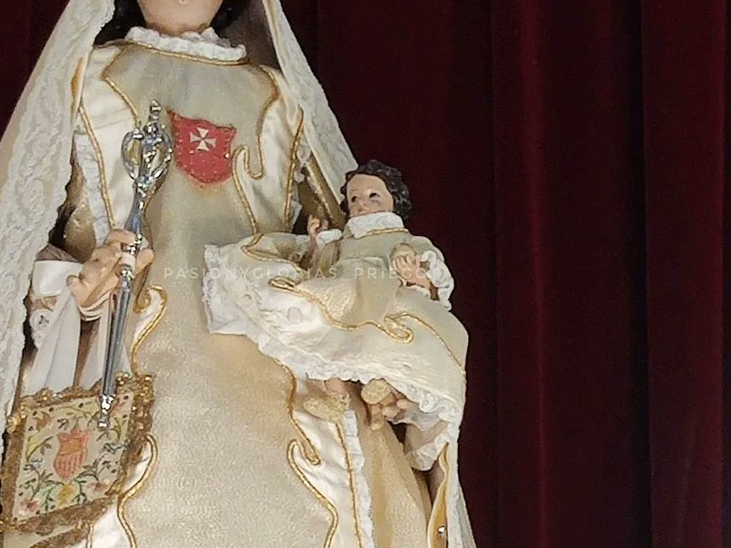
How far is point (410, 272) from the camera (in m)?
3.665
